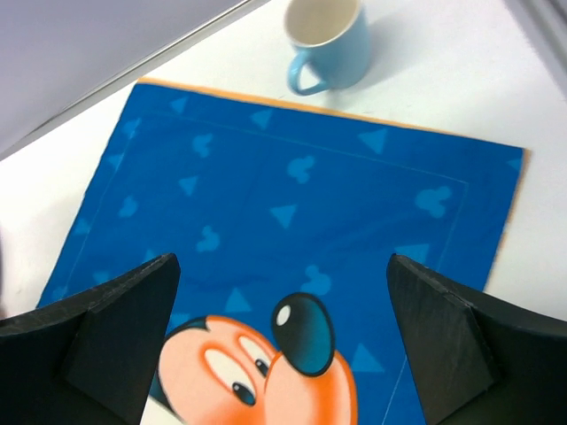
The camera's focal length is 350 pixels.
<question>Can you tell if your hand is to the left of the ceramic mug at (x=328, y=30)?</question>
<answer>yes</answer>
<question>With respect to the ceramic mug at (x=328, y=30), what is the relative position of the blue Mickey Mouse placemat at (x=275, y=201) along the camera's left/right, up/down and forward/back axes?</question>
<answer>left: 5.8 centimeters, down: 18.2 centimeters, forward: 5.9 centimeters</answer>
